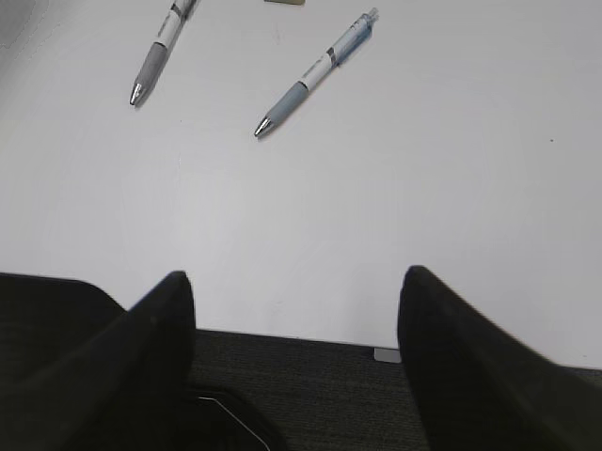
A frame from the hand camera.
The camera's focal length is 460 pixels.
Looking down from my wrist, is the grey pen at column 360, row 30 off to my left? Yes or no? No
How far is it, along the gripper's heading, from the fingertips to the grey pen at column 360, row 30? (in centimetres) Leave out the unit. 29
